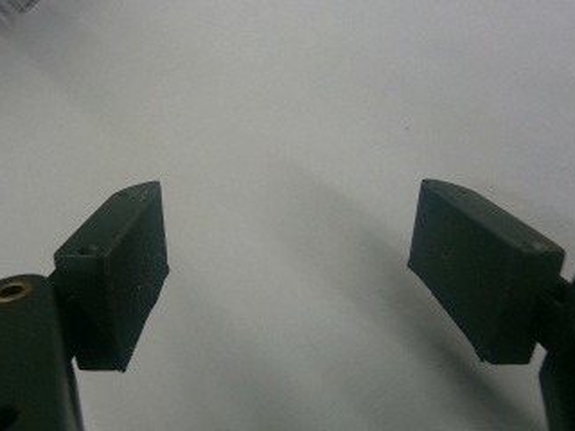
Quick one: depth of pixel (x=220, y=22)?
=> 214 millimeters or so.
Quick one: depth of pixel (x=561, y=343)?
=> 68 millimeters or so.
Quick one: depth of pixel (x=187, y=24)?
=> 224 millimeters or so.
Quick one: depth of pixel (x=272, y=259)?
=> 147 millimeters or so.
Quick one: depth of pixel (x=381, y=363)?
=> 120 millimeters or so.
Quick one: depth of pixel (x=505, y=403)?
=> 108 millimeters or so.
